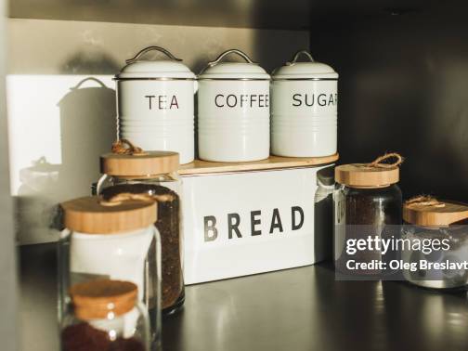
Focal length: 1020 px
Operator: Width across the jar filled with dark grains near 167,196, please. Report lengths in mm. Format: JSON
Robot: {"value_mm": 88}
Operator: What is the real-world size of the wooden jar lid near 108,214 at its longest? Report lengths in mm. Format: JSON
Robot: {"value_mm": 98}
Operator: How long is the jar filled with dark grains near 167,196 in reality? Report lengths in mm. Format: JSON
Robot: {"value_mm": 207}
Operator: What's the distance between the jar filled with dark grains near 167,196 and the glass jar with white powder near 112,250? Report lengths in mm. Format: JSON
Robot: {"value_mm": 123}
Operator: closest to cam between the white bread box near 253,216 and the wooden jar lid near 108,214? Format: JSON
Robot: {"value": "wooden jar lid"}
